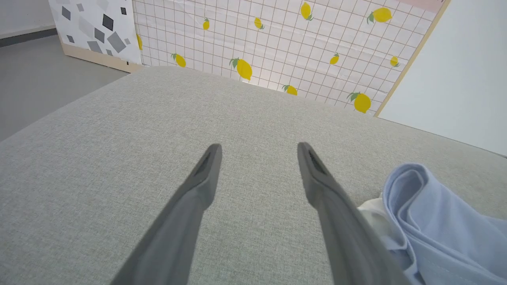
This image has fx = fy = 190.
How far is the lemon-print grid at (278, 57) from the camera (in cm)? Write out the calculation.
True size ≈ 128.3 cm
Edges: (141, 57), (410, 57)
Apparent size = 410 - 141 = 269 px
Depth = focal length · true size / apparent size = 190 · 128.3 / 269 = 90.6 cm
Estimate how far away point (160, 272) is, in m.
0.051
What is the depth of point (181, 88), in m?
0.371
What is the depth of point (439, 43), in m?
0.850
